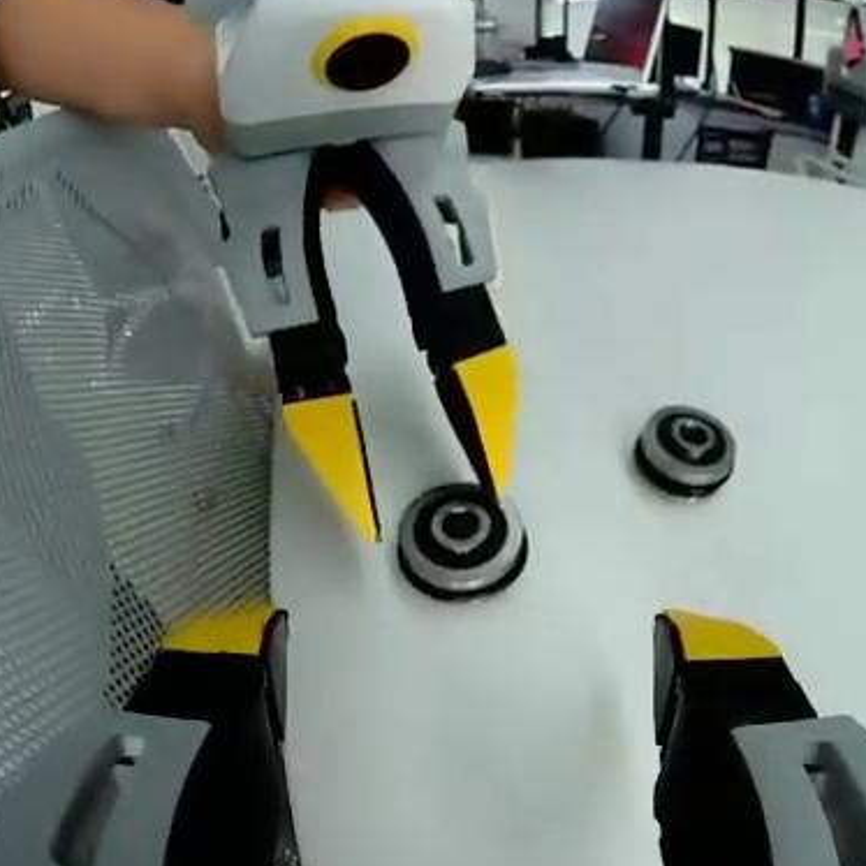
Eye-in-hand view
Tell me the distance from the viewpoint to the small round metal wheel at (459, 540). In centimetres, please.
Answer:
About 15.3 cm from the camera.
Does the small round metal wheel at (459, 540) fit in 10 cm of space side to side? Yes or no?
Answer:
Yes
